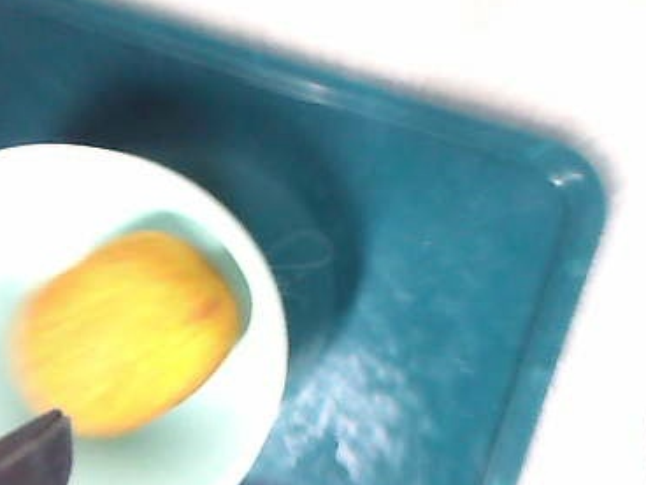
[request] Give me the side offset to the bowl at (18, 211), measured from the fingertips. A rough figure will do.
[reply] left by 107mm
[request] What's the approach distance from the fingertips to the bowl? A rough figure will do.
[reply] 129mm
